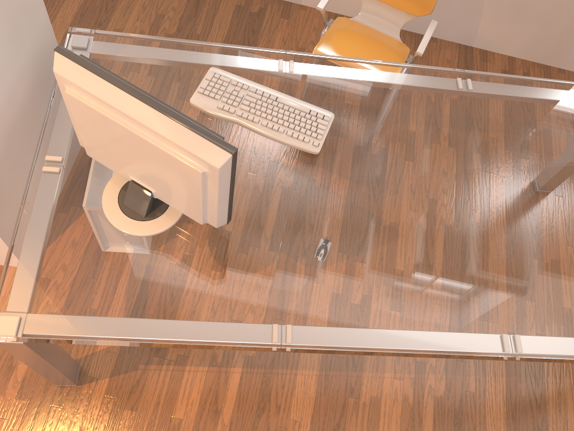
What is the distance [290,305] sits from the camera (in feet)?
5.00

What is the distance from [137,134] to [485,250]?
1110 millimetres

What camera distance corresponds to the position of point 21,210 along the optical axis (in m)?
1.54

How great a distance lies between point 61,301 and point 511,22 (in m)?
2.76

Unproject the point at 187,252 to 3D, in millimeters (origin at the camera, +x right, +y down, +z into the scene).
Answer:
(-290, 108, 1554)

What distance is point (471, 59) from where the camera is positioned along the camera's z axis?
3.13 meters

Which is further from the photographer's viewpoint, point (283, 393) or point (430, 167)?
point (283, 393)

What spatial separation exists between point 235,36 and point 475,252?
1.91m

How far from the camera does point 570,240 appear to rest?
1.75 m

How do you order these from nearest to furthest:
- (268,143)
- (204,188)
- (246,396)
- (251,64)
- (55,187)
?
1. (204,188)
2. (55,187)
3. (268,143)
4. (251,64)
5. (246,396)

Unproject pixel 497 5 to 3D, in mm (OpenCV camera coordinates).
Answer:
(1153, -1153, 2906)

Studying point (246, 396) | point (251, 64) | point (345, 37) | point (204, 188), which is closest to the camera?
point (204, 188)

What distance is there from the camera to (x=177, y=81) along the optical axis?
183 cm

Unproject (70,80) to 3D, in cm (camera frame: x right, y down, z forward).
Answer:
(-53, -33, 131)

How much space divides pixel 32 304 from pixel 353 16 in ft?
8.11

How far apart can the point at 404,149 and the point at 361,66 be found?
0.38m

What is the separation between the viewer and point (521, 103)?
2.00m

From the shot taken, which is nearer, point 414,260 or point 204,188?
point 204,188

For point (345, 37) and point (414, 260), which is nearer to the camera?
point (414, 260)

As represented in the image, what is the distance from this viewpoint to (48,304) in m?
1.44

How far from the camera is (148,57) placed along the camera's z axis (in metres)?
1.86

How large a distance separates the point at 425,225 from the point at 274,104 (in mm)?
641

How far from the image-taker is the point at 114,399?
6.72ft
